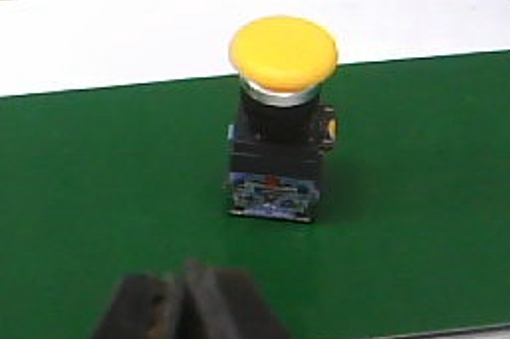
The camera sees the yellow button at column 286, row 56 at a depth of 326mm.
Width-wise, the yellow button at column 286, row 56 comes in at 35mm.
